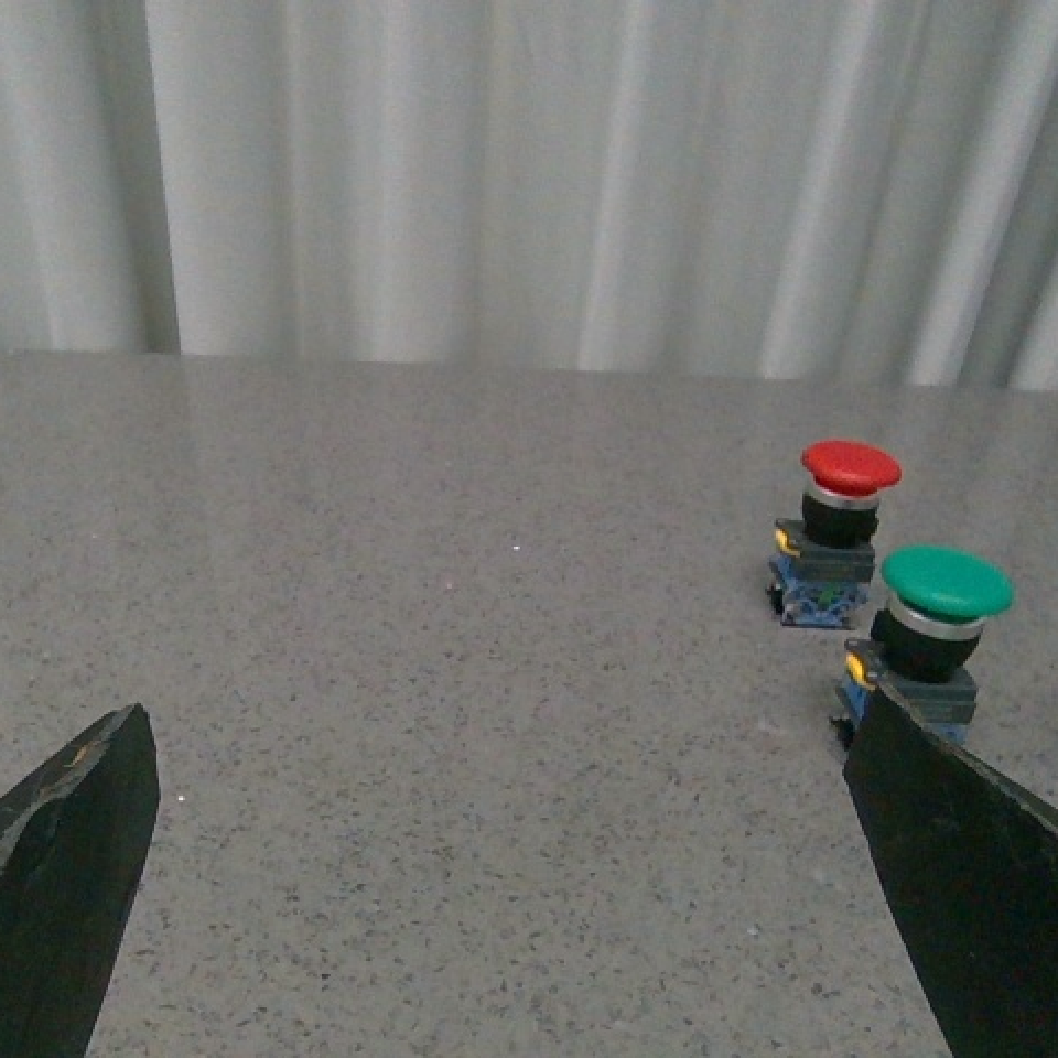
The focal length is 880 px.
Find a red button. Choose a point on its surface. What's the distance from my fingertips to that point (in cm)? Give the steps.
Where the fingertips would meet: at (486, 727), depth: about 10.2 cm
Red button: at (854, 468), depth: about 35.4 cm
Ahead = object depth - fingertip depth = 35.4 - 10.2 = 25.2 cm
Right of the fingertips: about 17.1 cm
Down from the fingertips: about -5.1 cm
Distance = sqrt(ahead^2 + right^2 + down^2) = sqrt(25.2^2 + 17.1^2 + (-5.1)^2) = 30.9 cm
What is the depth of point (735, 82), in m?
0.600
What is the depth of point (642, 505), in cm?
48.7
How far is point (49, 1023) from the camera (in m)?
0.077
